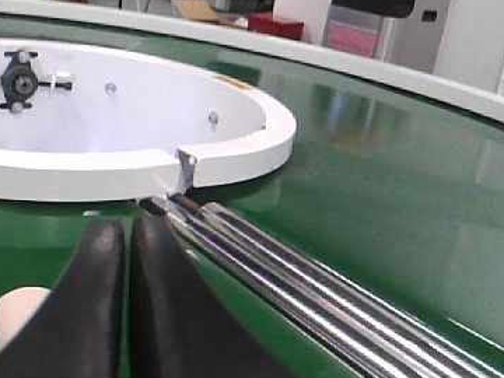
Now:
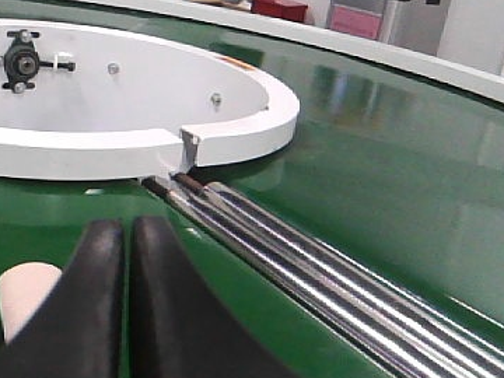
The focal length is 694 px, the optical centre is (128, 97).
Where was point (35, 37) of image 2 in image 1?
[33, 56]
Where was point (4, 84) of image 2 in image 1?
[2, 104]
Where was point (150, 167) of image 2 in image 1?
[148, 188]
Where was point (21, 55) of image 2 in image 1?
[19, 75]
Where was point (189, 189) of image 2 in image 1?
[187, 210]
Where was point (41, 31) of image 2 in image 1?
[38, 51]
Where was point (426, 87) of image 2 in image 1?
[423, 105]
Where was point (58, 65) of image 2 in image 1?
[55, 84]
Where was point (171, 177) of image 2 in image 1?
[169, 197]
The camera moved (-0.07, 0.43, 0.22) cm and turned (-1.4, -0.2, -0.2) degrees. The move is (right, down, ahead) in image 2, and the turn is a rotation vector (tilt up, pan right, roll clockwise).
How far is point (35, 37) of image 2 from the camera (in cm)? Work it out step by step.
Match in image 1: (33, 56)
Lens distortion: small
Without the rotation = (33, 56) rotated by (1.4, 0.2, 0.2) degrees = (35, 39)
Parallax in y = 39 − 37 = 2 px, too small to triangulate
Estimated depth ≈ 113.8 cm
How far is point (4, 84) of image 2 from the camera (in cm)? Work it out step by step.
Match in image 1: (2, 104)
Lens distortion: small
Without the rotation = (2, 104) rotated by (1.4, 0.2, 0.2) degrees = (4, 87)
Parallax in y = 87 − 84 = 3 px, too small to triangulate
Estimated depth ≈ 113.4 cm
